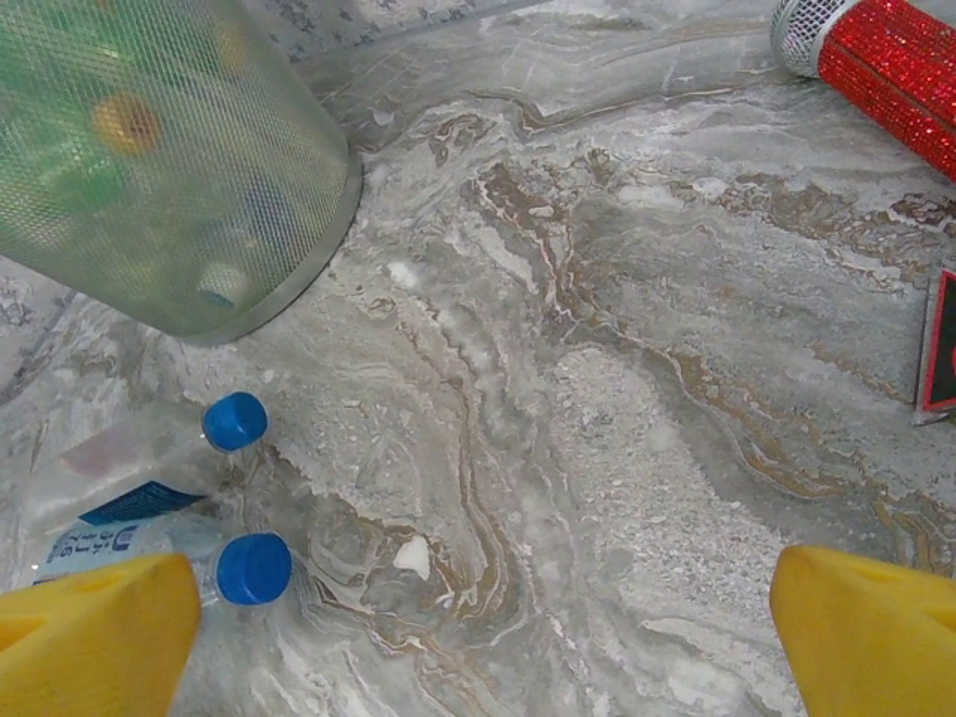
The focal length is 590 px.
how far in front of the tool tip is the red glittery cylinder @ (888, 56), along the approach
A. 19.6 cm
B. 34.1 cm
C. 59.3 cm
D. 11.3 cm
A
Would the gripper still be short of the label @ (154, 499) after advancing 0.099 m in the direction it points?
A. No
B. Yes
B
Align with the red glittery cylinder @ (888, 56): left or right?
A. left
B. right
B
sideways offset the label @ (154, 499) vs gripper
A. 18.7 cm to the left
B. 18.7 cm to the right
A
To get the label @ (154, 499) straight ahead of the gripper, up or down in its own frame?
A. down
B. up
A
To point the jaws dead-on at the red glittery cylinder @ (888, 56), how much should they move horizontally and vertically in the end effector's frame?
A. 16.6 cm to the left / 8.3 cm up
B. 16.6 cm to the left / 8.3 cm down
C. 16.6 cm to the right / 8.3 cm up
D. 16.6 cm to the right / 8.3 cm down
C
